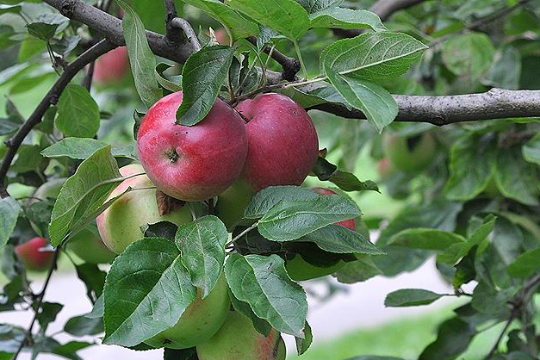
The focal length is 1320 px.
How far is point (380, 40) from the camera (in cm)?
84.8
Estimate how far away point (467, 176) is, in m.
1.421
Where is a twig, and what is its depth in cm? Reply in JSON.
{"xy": [35, 314], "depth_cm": 118.7}
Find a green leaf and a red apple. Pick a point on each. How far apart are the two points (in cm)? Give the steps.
Green leaf: at (145, 292), depth ≈ 83.5 cm
Red apple: at (192, 150), depth ≈ 84.3 cm
Difference in the image plane ≈ 9.5 cm
Depth difference = 84.3 - 83.5 = 0.8 cm
Total distance = √(difference in the image plane² + depth difference²) = √(9.5² + 0.8²) = 9.5 cm
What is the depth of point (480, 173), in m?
1.419
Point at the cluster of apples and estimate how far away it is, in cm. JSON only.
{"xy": [202, 176], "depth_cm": 84.5}
